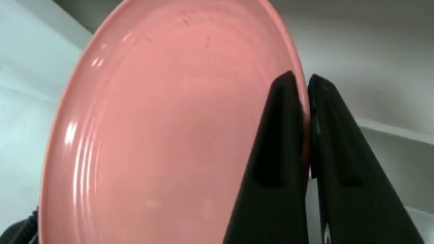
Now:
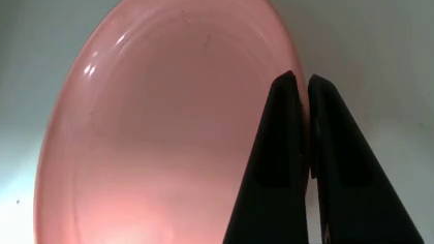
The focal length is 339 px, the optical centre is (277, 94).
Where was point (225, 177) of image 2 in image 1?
[320, 17]
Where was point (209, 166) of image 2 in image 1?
[310, 12]
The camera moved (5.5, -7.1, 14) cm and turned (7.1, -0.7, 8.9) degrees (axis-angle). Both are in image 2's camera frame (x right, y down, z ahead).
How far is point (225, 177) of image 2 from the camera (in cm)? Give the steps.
Same point in image 1: (320, 17)
Lens distortion: small
Corrected for the turn = (320, 17) rotated by (-7.1, 0.7, -8.9) degrees = (314, 54)
Parallax in y = 54 - 177 = -123 px
Pixels from centre = 54 - 94 = -40 px
Depth = (focal length * move down - pixels from centre * move ahead) / parallax = (339 * (-7.1) - (-40) * 14) / (-123) = (-2406.9 - (-560)) / (-123) = -1846.9 / (-123) = 15.0 cm
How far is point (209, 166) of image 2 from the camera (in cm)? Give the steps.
Same point in image 1: (310, 12)
Lens distortion: small
Corrected for the turn = (310, 12) rotated by (-7.1, 0.7, -8.9) degrees = (304, 51)
Parallax in y = 51 - 166 = -115 px
Pixels from centre = 51 - 94 = -43 px
Depth = (focal length * move down - pixels from centre * move ahead) / parallax = (339 * (-7.1) - (-43) * 14) / (-115) = (-2406.9 - (-602)) / (-115) = -1804.9 / (-115) = 15.7 cm
